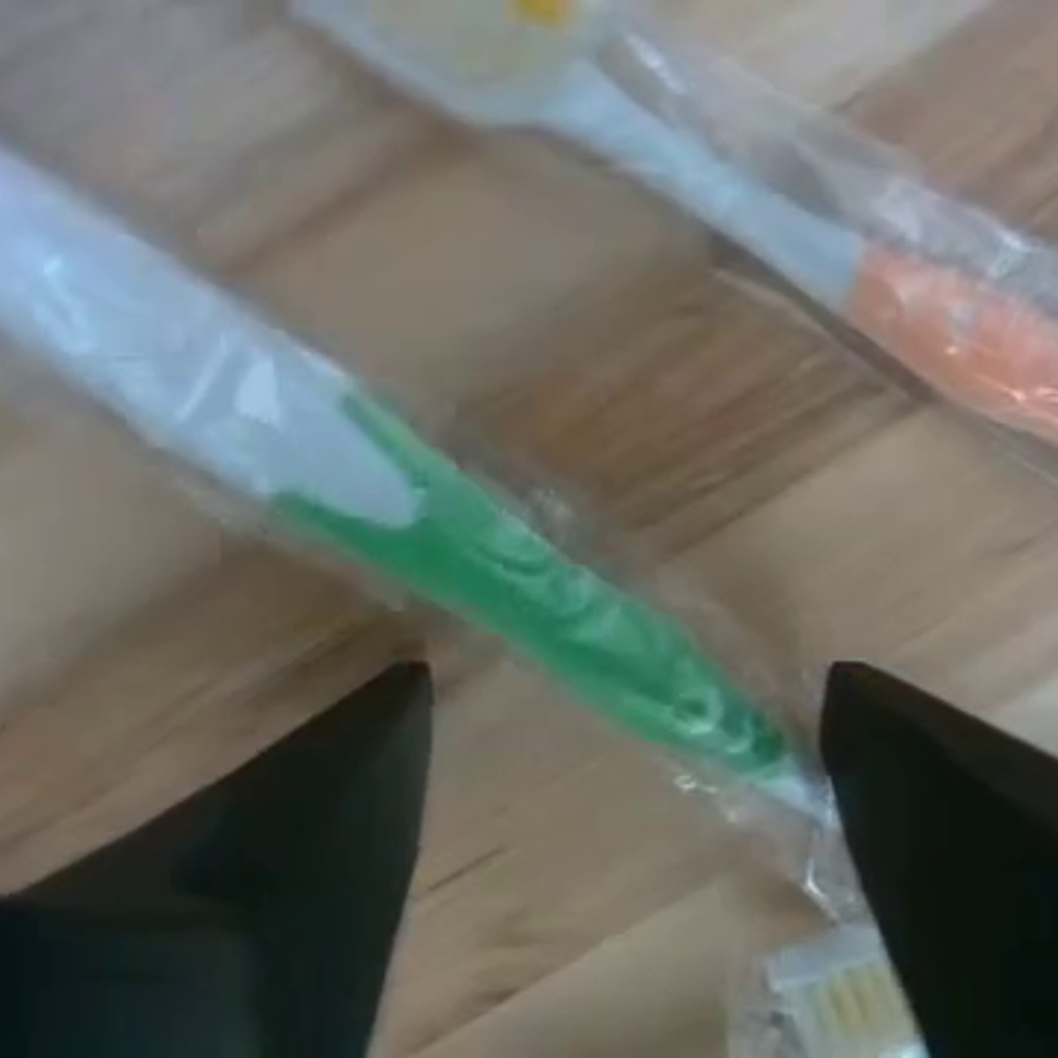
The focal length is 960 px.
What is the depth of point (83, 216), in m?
0.082
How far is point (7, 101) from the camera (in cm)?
7.8
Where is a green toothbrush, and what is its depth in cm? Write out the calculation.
Pixel: (227, 392)
Edge pixels: (189, 461), (279, 327)
Size in pixels = sqrt((279 - 189)**2 + (461 - 327)**2) = 161 px
Real size ~ 1.6 cm
Depth = focal length * real size / size in pixels = 960 * 1.6 / 161 = 9.5 cm
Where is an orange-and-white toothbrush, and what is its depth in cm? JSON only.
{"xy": [495, 57], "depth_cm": 8.3}
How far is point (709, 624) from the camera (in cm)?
10.6
